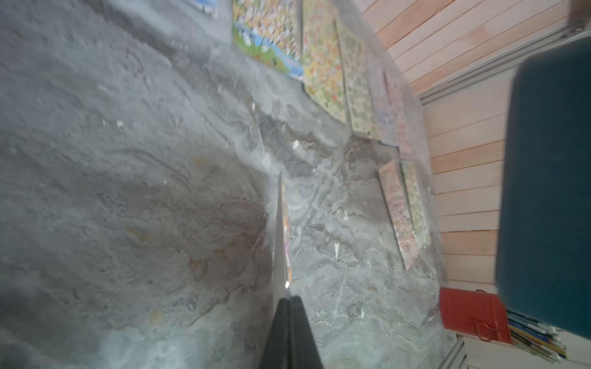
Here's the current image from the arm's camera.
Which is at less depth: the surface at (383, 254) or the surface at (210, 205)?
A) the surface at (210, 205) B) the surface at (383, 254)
A
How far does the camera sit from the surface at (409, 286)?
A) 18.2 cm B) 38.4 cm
B
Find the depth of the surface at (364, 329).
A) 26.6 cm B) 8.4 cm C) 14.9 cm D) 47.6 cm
A
